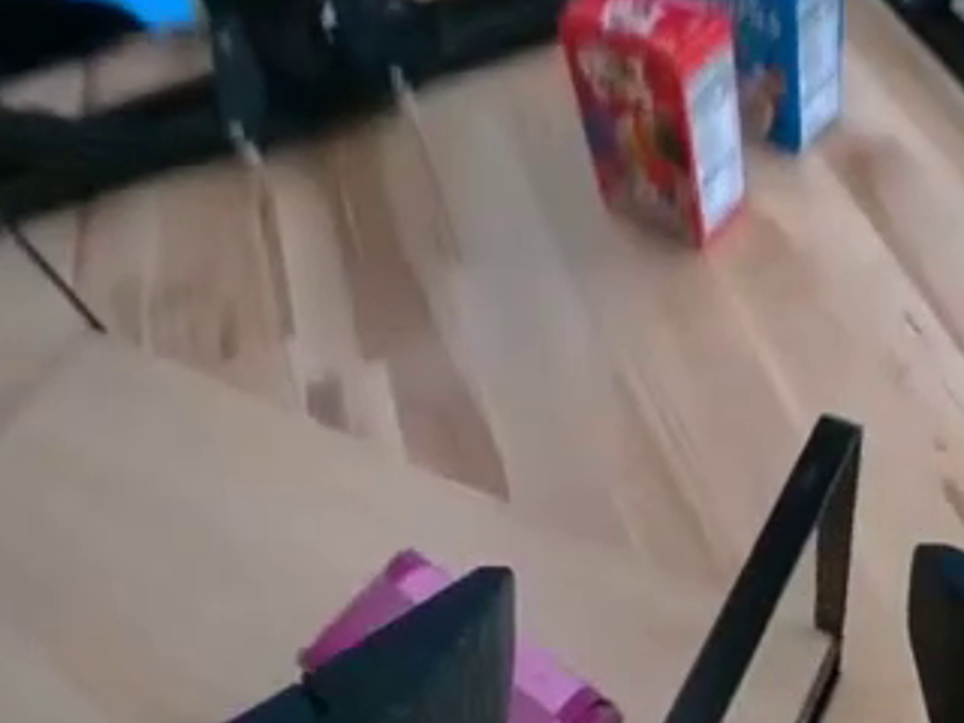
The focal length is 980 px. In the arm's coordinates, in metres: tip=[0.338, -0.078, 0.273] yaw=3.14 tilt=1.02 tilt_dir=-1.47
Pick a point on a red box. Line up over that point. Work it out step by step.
Red box: pixel (643, 37)
Where the gripper would land: below the picture
Offset right in the picture ≈ -0.027 m
Offset up in the picture ≈ 0.352 m
Picture right, in the arm's axes = (cos(yaw), sin(yaw)) = (cos(3.14), sin(3.14)) = (-1.000, 0.002)
Picture up, in the arm's axes = (-sin(yaw), cos(yaw)) = (-0.002, -1.000)
Move = offset right × picture right + offset up × picture up = -0.027 × (-1.000, 0.002) + 0.352 × (-0.002, -1.000) = (0.026, -0.352) m
Goal = tip + move = (0.338, -0.078) + (0.026, -0.352) = (0.364, -0.430) m
Length of the move = √(0.026² + (-0.352)²) = 0.353 m
Lined up already (within 0.02 m)? 0.353 ≥ 0.02, so no
